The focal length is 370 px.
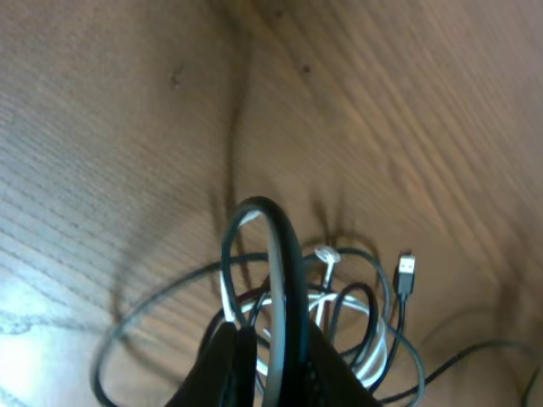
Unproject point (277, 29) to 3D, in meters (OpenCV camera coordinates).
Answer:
(0.003, -0.102, 0.216)

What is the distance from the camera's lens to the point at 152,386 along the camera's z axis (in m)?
0.236

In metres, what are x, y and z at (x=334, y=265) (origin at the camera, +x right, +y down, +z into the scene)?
(0.046, 0.046, 0.275)

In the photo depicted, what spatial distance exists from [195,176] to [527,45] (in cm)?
29.8

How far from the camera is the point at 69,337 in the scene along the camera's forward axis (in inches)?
8.10

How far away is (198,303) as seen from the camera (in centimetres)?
23.6

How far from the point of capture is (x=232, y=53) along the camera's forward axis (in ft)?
0.681

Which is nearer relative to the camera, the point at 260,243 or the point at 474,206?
the point at 260,243

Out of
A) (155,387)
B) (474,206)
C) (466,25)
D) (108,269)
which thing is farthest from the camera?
(474,206)

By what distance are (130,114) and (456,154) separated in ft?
0.826

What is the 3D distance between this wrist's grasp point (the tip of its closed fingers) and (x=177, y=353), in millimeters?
168

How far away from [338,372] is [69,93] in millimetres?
181

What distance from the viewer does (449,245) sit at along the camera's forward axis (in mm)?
328

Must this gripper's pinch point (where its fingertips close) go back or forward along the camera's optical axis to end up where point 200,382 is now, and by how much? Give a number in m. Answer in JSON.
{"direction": "back", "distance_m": 0.033}

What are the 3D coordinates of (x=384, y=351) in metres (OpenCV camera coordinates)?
(0.097, 0.127, 0.318)

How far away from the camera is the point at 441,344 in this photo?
35.8 cm

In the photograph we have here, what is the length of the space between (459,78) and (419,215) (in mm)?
110

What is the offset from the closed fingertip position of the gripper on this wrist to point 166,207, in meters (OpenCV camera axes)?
(-0.057, -0.032, 0.117)

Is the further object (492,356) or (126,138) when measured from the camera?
(492,356)

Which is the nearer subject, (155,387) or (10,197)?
(10,197)

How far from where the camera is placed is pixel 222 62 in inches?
8.11

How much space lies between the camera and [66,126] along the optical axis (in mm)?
180

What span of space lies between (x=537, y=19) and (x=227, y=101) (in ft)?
0.910

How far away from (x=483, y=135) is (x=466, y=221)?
0.247 feet

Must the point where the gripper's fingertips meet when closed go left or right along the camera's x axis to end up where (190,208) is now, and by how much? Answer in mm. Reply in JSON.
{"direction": "left", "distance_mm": 44}

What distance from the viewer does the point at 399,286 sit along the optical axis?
1.015ft

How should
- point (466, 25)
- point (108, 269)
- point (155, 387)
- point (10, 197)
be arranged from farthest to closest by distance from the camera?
point (466, 25), point (155, 387), point (108, 269), point (10, 197)
